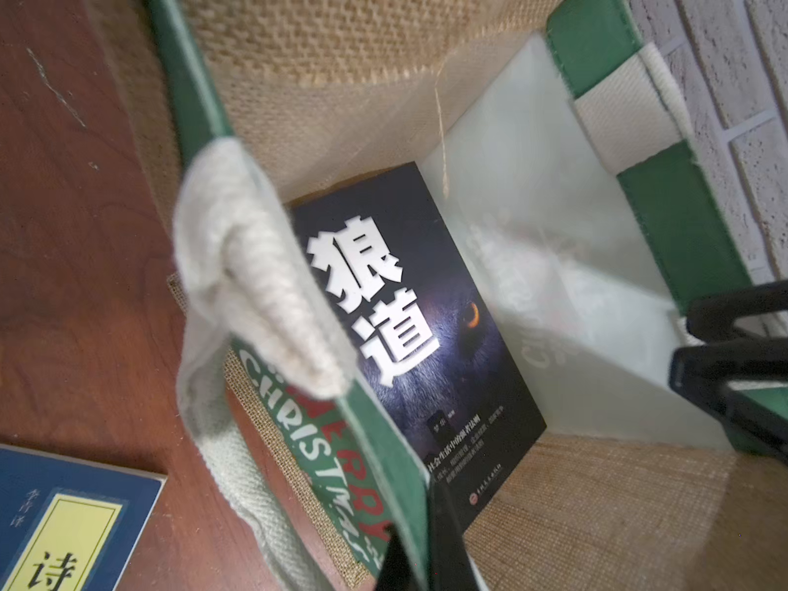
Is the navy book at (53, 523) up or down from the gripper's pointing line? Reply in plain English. In the end effector's frame, the vertical direction toward the navy book at (53, 523) is down.
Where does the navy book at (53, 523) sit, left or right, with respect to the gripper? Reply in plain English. In the photo, the navy book at (53, 523) is found to the left of the gripper.
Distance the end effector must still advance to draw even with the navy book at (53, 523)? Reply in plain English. Along the tool axis, the navy book at (53, 523) sits beyond the tool tip by 47 millimetres.
